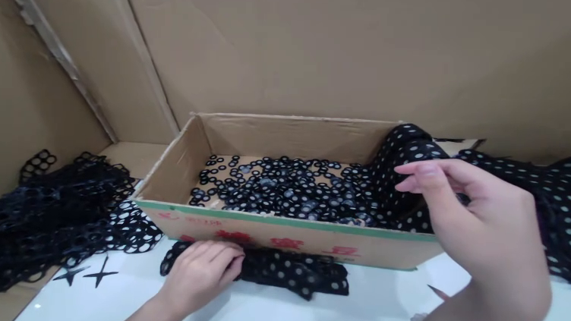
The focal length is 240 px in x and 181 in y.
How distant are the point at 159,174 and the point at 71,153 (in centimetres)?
35.4

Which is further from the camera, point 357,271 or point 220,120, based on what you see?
point 220,120

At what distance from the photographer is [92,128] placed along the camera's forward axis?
54.3cm

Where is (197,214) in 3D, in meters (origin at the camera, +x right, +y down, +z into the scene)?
(-0.114, 0.093, 0.293)

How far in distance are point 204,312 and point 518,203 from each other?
384 millimetres

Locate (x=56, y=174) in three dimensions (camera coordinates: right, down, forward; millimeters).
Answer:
(-502, 42, 451)

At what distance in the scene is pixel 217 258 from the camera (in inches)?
11.02

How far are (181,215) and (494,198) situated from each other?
1.012ft

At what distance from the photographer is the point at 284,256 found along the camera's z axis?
358mm

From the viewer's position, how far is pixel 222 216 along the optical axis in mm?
284

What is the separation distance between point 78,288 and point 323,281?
37.4cm

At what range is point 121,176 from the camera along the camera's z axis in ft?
1.68

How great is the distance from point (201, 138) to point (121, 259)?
34.1 cm

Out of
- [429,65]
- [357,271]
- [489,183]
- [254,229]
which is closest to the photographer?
[489,183]

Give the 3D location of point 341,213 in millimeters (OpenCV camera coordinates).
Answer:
(96, 126, 447)

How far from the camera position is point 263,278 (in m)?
0.35

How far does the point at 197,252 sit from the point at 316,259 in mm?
185

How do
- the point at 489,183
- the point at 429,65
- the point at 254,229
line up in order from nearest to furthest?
the point at 489,183 → the point at 254,229 → the point at 429,65

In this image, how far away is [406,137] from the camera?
1.441ft

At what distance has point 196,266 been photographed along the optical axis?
0.27m

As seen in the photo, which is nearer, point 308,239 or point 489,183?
point 489,183

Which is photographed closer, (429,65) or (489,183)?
(489,183)

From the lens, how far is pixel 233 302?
1.075ft
